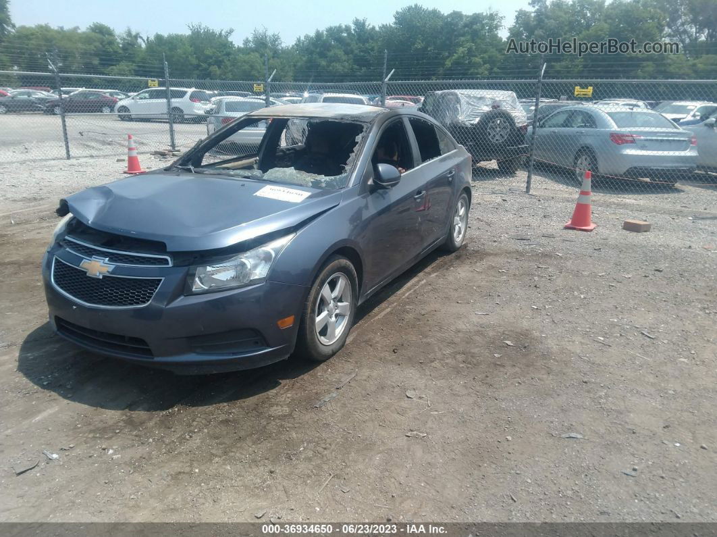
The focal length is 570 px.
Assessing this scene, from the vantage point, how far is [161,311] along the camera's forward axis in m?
3.18

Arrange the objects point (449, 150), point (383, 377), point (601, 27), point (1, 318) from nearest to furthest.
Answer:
point (383, 377)
point (1, 318)
point (449, 150)
point (601, 27)

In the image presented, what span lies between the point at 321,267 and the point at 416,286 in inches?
78.7

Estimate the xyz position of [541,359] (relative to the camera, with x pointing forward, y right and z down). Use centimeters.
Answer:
(411, 131, 65)

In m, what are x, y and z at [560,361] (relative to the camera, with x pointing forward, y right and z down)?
(4.07, 1.43, 0.66)

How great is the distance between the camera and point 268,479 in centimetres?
282

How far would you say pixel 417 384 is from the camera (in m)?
3.74

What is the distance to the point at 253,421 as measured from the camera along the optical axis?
328cm

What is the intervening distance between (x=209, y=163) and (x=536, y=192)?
24.0 ft

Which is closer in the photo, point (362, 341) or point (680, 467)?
point (680, 467)

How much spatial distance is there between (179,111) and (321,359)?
25298mm

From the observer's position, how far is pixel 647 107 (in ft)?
64.0

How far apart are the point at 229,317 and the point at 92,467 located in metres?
1.01

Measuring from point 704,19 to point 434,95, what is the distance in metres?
62.0

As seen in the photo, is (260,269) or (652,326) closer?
(260,269)

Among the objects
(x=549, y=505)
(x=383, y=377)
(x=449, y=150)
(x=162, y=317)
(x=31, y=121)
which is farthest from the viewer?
(x=31, y=121)

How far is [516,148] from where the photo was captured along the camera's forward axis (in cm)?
1189

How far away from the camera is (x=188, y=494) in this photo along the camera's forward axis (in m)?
2.70

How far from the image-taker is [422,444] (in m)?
3.12

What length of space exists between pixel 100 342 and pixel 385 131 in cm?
282

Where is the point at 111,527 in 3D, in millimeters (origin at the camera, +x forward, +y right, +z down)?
(2484, -1072, 1123)

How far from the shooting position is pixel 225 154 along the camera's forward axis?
17.2 ft

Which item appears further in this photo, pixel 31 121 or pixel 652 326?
pixel 31 121
